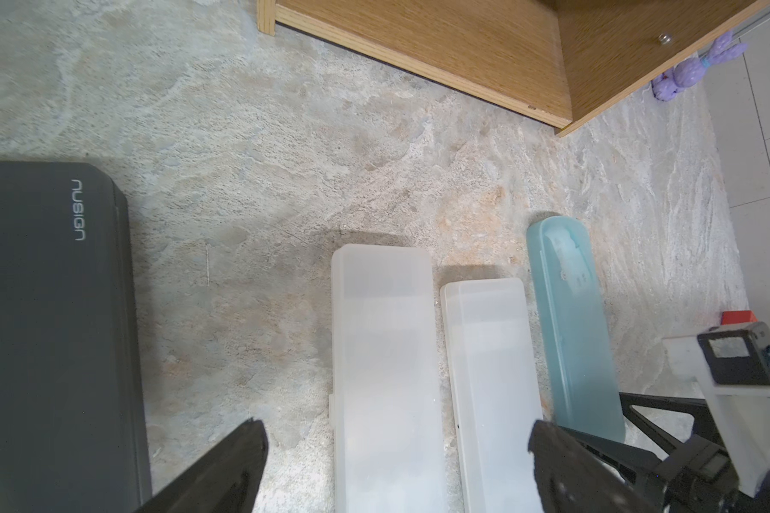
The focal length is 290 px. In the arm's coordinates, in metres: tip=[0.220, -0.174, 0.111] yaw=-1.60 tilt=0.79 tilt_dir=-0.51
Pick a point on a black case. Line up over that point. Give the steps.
Black case: pixel (72, 419)
Spot straight below the gripper: (341, 387)
Offset right in the image ≈ -0.112 m
Offset up in the image ≈ -0.003 m
Image right, in the arm's axes = (cos(yaw), sin(yaw)) = (cos(-1.60), sin(-1.60)) = (-0.029, -1.000)
Image up, in the arm's axes = (-sin(yaw), cos(yaw)) = (1.000, -0.029)
Move = offset right × image right + offset up × image up = -0.112 × (-0.029, -1.000) + (-0.003) × (1.000, -0.029) = (0.000, 0.112) m
Goal = tip + move = (0.220, -0.174) + (0.000, 0.112) = (0.220, -0.062) m
Length of the move = √(0.000² + 0.112²) = 0.112 m
Lined up to begin with (within 0.02 m)? 0.112 ≥ 0.02, so no
